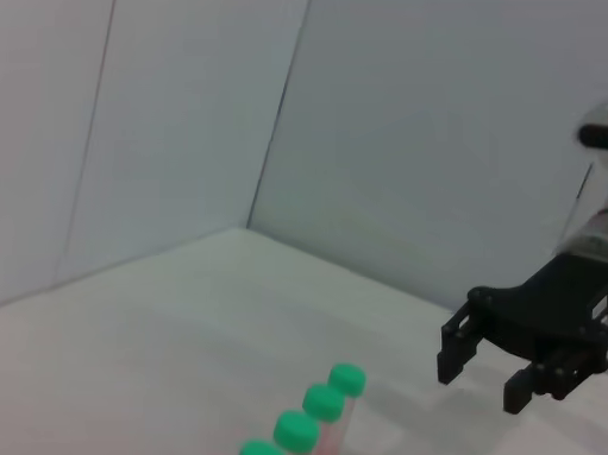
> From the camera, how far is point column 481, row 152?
88.4cm
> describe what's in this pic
A black robot gripper reaches in from the right over a pale surface, with a row of green-capped tubes at the bottom and plain light panels behind.
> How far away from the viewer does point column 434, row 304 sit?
92.9cm
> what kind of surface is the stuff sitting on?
A plain, pale tabletop
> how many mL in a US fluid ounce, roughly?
One US fluid ounce is about 29.57 mL.
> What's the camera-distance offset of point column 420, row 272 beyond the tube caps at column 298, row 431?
60.3cm
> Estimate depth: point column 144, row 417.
50.1cm
